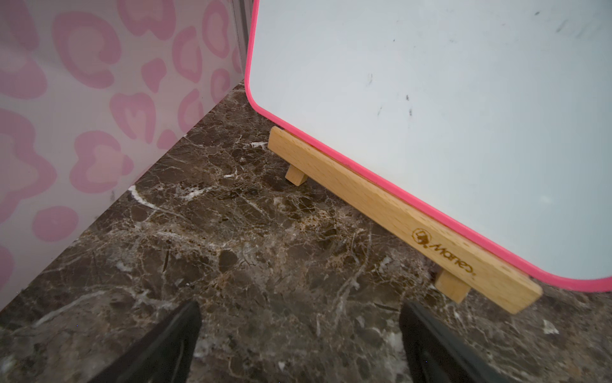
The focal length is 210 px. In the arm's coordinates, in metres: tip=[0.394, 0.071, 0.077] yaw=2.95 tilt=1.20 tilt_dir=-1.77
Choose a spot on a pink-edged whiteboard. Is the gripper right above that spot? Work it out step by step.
Pink-edged whiteboard: at (430, 116)
Where the gripper would land: (297, 340)
Gap right in the picture ≈ 0.069 m
Gap up in the picture ≈ 0.078 m
Picture right, in the arm's axes = (cos(yaw), sin(yaw)) = (cos(2.95), sin(2.95)) = (-0.982, 0.190)
Picture up, in the arm's axes = (-sin(yaw), cos(yaw)) = (-0.190, -0.982)
Move = gap right × picture right + gap up × picture up = 0.069 × (-0.982, 0.190) + 0.078 × (-0.190, -0.982) = (-0.083, -0.063) m
Target = tip + move = (0.394, 0.071) + (-0.083, -0.063) = (0.311, 0.008) m
Distance to move = √((-0.083)² + (-0.063)²) = 0.104 m
Lined up (within 0.02 m)? 0.104 ≥ 0.02, so no
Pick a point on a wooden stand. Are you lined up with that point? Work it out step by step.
Wooden stand: at (397, 215)
Where the gripper would land: (297, 340)
Gap right in the picture ≈ 0.062 m
Gap up in the picture ≈ 0.054 m
Picture right, in the arm's axes = (cos(yaw), sin(yaw)) = (cos(2.95), sin(2.95)) = (-0.982, 0.190)
Picture up, in the arm's axes = (-sin(yaw), cos(yaw)) = (-0.190, -0.982)
Move = gap right × picture right + gap up × picture up = 0.062 × (-0.982, 0.190) + 0.054 × (-0.190, -0.982) = (-0.071, -0.041) m
Target = tip + move = (0.394, 0.071) + (-0.071, -0.041) = (0.323, 0.030) m
Distance to move = √((-0.071)² + (-0.041)²) = 0.082 m
Lined up (within 0.02 m)? 0.082 ≥ 0.02, so no
